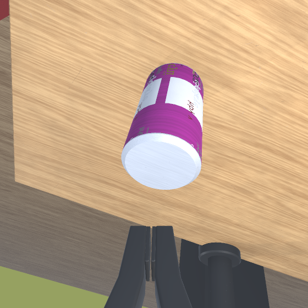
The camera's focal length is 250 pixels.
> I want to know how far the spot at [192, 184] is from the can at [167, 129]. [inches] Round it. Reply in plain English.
It's about 9 inches.
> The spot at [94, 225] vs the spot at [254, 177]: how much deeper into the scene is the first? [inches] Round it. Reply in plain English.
80 inches.
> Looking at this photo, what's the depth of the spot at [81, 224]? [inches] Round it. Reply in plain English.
Roughly 95 inches.
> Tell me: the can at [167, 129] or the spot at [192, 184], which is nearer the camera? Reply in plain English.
It looks like the can at [167, 129] is nearer.
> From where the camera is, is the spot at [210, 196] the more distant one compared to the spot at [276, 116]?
Yes.
